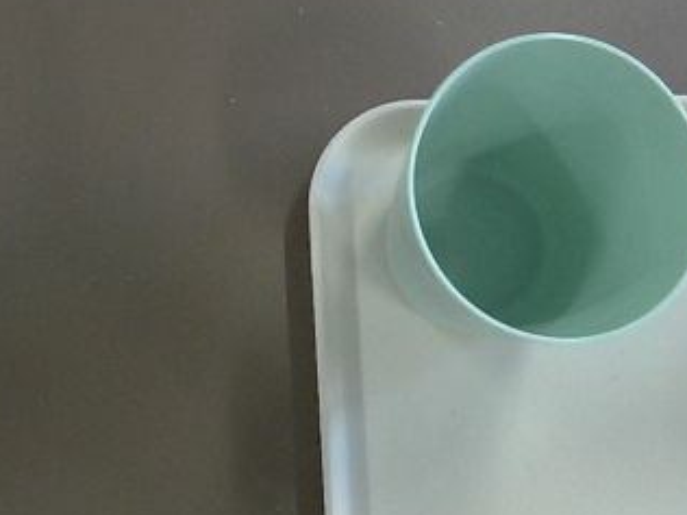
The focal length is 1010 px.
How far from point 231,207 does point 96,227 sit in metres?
0.042

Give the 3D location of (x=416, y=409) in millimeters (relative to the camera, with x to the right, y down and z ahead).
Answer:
(23, 47, 315)

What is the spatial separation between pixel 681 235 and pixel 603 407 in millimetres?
87

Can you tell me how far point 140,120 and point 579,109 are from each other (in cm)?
13.5

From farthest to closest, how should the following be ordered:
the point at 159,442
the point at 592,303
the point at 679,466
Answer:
the point at 679,466, the point at 159,442, the point at 592,303

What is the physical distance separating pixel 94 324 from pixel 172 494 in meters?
0.056

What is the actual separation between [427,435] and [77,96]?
15.3 centimetres

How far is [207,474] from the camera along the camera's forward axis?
303 mm

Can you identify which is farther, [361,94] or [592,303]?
[361,94]

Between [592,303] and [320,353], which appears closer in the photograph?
[592,303]

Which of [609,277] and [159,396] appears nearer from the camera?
[609,277]

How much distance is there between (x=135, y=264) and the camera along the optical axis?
0.311m

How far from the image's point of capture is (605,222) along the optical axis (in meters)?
0.294

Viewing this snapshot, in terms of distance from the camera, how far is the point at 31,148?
0.312 m

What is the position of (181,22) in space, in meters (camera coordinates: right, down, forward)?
(-0.052, -0.076, 0.326)

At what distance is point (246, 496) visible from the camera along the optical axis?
304 millimetres

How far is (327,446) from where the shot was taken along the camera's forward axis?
0.305 meters

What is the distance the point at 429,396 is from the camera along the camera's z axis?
12.46 inches

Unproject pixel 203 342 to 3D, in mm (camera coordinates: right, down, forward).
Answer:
(-43, 26, 310)

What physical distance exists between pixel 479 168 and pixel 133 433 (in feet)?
0.444

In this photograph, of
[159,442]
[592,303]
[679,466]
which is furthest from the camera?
[679,466]

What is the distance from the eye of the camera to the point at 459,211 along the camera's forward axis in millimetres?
325

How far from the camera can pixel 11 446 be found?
11.69 inches
